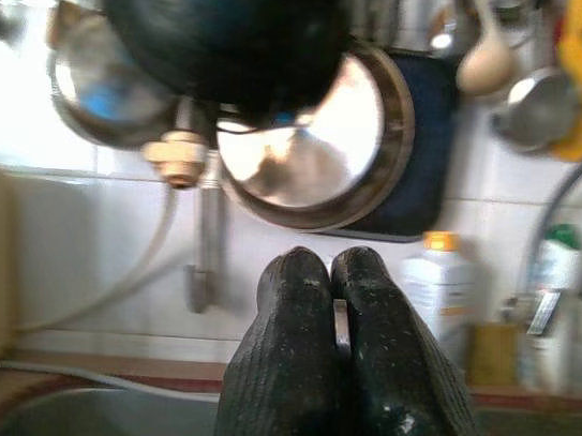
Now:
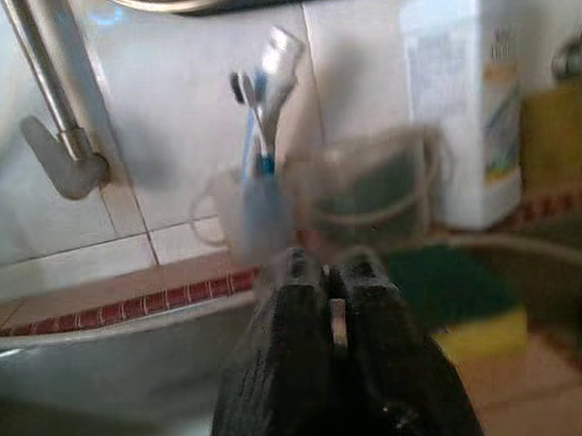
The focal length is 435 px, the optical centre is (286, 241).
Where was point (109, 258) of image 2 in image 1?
[192, 349]
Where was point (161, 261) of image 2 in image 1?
[222, 360]
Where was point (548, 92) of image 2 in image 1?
[492, 325]
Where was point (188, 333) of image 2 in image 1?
hidden
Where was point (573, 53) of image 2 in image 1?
[512, 307]
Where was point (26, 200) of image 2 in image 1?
[160, 300]
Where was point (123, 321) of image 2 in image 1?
[195, 392]
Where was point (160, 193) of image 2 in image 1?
[238, 318]
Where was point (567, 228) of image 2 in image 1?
[487, 419]
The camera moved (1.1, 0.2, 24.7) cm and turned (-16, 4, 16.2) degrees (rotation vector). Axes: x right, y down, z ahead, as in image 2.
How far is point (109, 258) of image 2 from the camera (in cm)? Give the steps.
In image 1: (192, 349)
Lens distortion: small
With the camera's turn undone = (192, 349) rotated by (16, -4, -16.2) degrees = (181, 253)
Shift in x = 181 - 109 = 72 px
Pixels from centre = 181 - 286 = -105 px
Depth = (focal length * move right - pixels from centre * move ahead) / shift = (435 * 1.1 - (-105) * 24.7) / 72 = (478.5 - (-2593.5)) / 72 = 3072 / 72 = 42.7 cm
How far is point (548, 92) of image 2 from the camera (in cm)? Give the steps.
In image 1: (492, 325)
Lens distortion: small
With the camera's turn undone = (492, 325) rotated by (16, -4, -16.2) degrees = (455, 148)
Shift in x = 455 - 548 = -93 px
Pixels from centre = 455 - 286 = 169 px
Depth = (focal length * move right - pixels from centre * move ahead) / shift = (435 * 1.1 - 169 * 24.7) / (-93) = (478.5 - 4174.3) / (-93) = -3695.8 / (-93) = 39.7 cm
